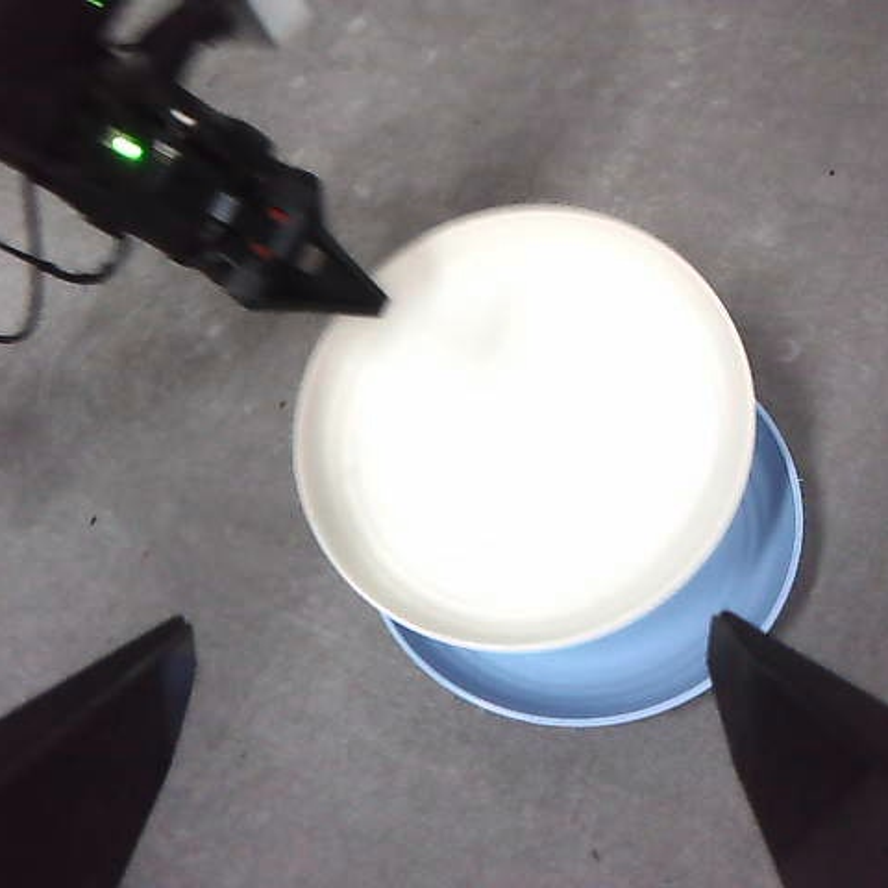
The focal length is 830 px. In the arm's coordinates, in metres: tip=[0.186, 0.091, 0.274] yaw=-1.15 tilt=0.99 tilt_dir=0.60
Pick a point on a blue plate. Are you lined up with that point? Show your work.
Blue plate: pixel (622, 674)
Spot straight below the gripper: (621, 871)
Gap right in the picture ≈ 0.010 m
Gap up in the picture ≈ 0.074 m
Picture right, in the arm's axes = (cos(yaw), sin(yaw)) = (cos(-1.15), sin(-1.15)) = (0.408, -0.913)
Picture up, in the arm's axes = (-sin(yaw), cos(yaw)) = (0.913, 0.408)
Move = gap right × picture right + gap up × picture up = 0.010 × (0.408, -0.913) + 0.074 × (0.913, 0.408) = (0.072, 0.021) m
Target = tip + move = (0.186, 0.091) + (0.072, 0.021) = (0.258, 0.112) m
Length of the move = √(0.072² + 0.021²) = 0.075 m
Lined up (within 0.02 m)? 0.075 ≥ 0.02, so no
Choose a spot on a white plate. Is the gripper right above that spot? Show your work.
White plate: pixel (518, 420)
Spot straight below the gripper: (621, 871)
Gap right in the picture ≈ -0.021 m
Gap up in the picture ≈ 0.183 m
Picture right, in the arm's axes = (cos(yaw), sin(yaw)) = (cos(-1.15), sin(-1.15)) = (0.408, -0.913)
Picture up, in the arm's axes = (-sin(yaw), cos(yaw)) = (0.913, 0.408)
Move = gap right × picture right + gap up × picture up = -0.021 × (0.408, -0.913) + 0.183 × (0.913, 0.408) = (0.159, 0.094) m
Target = tip + move = (0.186, 0.091) + (0.159, 0.094) = (0.345, 0.185) m
Length of the move = √(0.159² + 0.094²) = 0.185 m
Lined up (within 0.02 m)? 0.185 ≥ 0.02, so no
